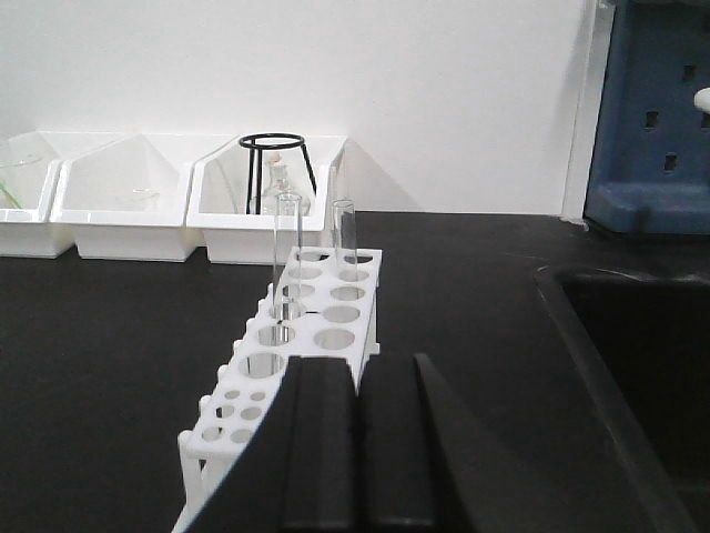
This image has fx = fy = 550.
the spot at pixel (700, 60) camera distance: 0.68 m
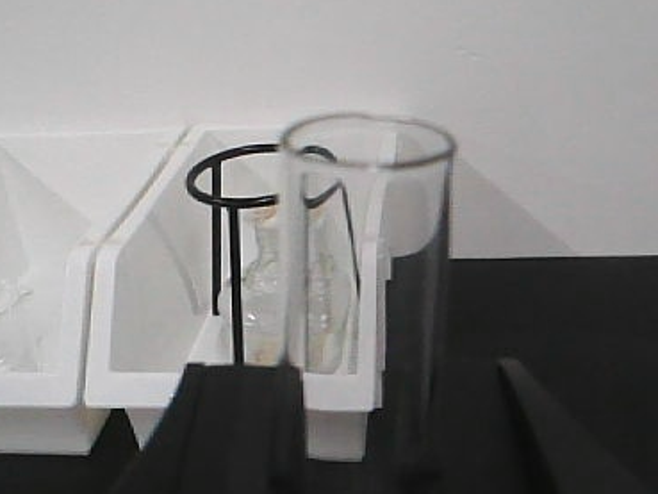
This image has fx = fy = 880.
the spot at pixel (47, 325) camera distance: 0.61 m
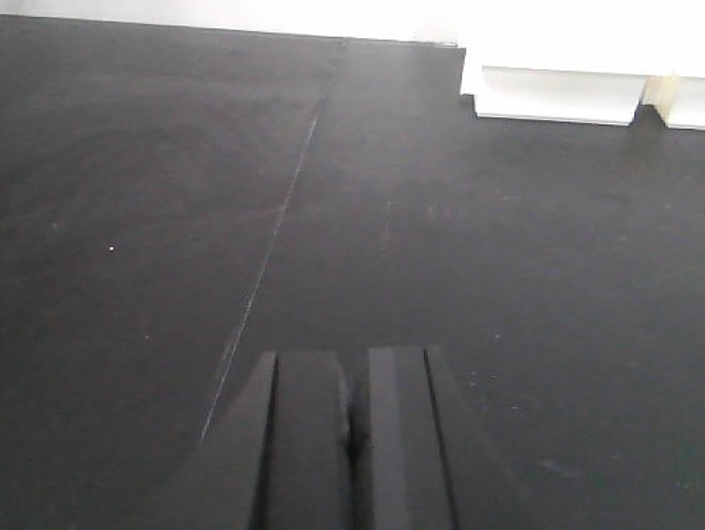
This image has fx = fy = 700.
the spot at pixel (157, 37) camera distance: 0.75 m
